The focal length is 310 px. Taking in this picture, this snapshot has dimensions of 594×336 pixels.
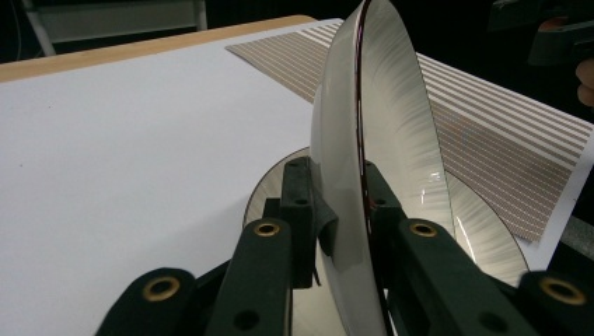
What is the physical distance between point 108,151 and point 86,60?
8.88 inches

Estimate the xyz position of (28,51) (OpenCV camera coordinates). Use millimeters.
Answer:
(-1176, -514, 1322)

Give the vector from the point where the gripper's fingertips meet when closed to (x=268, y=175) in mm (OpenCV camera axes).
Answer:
(-30, -2, 102)

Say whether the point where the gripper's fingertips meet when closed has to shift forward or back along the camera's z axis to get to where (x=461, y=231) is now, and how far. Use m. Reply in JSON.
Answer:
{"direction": "forward", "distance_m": 0.104}

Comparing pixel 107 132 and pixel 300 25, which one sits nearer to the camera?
pixel 107 132

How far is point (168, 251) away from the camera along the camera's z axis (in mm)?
211

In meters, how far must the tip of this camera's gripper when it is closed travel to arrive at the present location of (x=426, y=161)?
0.13

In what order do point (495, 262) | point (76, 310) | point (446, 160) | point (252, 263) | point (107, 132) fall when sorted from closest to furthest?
point (252, 263) < point (76, 310) < point (495, 262) < point (107, 132) < point (446, 160)

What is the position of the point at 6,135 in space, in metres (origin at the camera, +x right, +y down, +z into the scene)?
(-0.265, -0.030, 0.275)

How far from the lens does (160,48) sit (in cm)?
46.6

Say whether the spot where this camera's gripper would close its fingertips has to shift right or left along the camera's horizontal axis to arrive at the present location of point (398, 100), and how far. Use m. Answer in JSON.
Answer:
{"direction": "right", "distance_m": 0.056}

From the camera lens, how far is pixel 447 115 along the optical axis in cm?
39.1

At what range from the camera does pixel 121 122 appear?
1.011 feet

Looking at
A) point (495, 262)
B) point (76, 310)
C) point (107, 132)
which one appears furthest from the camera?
point (107, 132)

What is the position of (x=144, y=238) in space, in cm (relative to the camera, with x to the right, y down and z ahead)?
(-10.8, 5.0, 21.5)

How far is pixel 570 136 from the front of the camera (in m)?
0.39

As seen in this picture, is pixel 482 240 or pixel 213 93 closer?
pixel 482 240

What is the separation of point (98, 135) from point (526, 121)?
20.10 inches

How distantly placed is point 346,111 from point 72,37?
1747mm

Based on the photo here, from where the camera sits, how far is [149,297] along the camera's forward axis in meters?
0.06

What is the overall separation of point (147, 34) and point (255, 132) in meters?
1.58

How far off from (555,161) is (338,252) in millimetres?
389

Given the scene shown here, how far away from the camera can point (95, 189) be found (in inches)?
9.51

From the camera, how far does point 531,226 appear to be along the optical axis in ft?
0.87

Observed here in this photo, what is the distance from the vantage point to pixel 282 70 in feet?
1.41

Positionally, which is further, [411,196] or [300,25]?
[300,25]

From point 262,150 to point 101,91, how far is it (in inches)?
8.11
